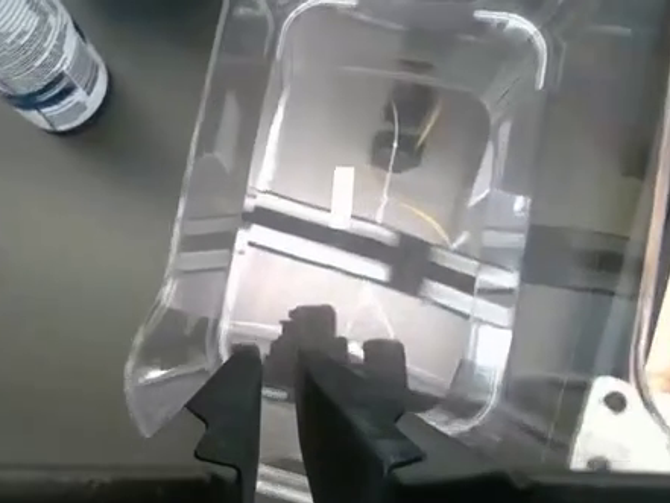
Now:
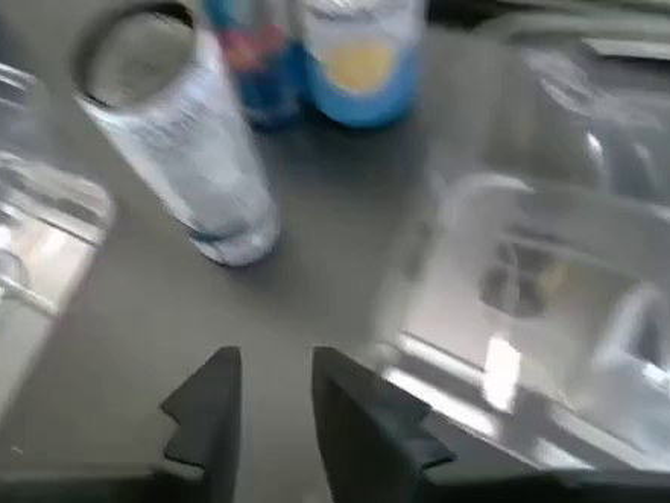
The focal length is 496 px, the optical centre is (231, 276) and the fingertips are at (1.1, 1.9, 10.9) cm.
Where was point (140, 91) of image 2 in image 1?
out of view
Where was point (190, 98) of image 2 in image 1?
out of view
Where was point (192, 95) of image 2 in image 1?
out of view
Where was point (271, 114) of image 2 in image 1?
out of view
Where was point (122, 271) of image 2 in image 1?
out of view
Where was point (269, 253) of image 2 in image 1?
[100, 108]
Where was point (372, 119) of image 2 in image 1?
out of view
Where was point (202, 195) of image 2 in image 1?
[0, 48]
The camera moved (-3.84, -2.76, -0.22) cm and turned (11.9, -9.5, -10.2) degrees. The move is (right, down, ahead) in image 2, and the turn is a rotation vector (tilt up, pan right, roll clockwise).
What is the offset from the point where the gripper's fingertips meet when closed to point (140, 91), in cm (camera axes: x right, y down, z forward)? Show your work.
Same point in image 1: out of view, so can't triangulate
Depth by eye ≈ 18.5 cm
Right of the camera = (x - centre x) × depth / focal length = (140 - 231) × 18.5 / 496 = -3.4 cm
Down from the camera = (y - centre y) × depth / focal length = (91 - 276) × 18.5 / 496 = -6.9 cm
Offset = (right, down, depth) - fingertips = (-3.4, -6.9, 18.5) - (1.1, 1.9, 10.9) = (-4.5, -8.8, 7.6) cm
Between the fingers? no
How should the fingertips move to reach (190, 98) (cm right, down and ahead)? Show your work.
Same point in image 1: out of view, so can't triangulate
Depth by eye ≈ 18.5 cm
Right of the camera = (x - centre x) × depth / focal length = (190 - 231) × 18.5 / 496 = -1.5 cm
Down from the camera = (y - centre y) × depth / focal length = (98 - 276) × 18.5 / 496 = -6.6 cm
Offset = (right, down, depth) - fingertips = (-1.5, -6.6, 18.5) - (1.1, 1.9, 10.9) = (-2.6, -8.5, 7.6) cm
Between the fingers? no
